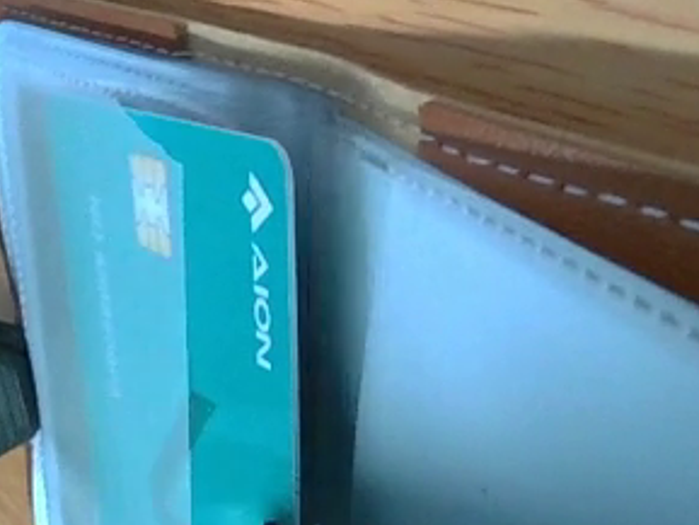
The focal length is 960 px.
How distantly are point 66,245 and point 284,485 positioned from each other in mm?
51

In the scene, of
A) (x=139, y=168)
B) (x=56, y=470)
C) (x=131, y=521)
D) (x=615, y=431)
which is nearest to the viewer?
(x=615, y=431)

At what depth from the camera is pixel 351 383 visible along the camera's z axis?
100 mm

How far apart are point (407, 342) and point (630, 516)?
0.03 m

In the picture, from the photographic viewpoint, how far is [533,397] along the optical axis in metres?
0.08

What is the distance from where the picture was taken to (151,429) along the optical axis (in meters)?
0.12

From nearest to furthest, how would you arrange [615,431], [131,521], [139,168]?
1. [615,431]
2. [139,168]
3. [131,521]

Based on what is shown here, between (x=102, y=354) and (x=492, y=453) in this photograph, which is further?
(x=102, y=354)

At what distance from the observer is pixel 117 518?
13.9cm

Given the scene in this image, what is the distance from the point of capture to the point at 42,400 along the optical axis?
15.1cm

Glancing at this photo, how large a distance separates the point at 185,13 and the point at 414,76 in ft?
0.13

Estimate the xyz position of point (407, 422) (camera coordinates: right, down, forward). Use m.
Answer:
(0.006, 0.016, 0.094)

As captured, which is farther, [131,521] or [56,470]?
[56,470]

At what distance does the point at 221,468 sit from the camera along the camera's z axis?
0.11 meters

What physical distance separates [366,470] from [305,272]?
0.072ft

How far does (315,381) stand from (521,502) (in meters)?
0.03

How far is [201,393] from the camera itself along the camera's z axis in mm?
108

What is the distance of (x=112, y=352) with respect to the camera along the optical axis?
0.12m

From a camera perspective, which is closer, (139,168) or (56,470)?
(139,168)

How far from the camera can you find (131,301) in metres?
0.12

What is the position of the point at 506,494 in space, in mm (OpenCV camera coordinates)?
(14, 21, 86)

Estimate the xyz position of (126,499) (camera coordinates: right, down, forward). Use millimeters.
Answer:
(-32, 34, 133)

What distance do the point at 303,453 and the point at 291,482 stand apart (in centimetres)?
1.0
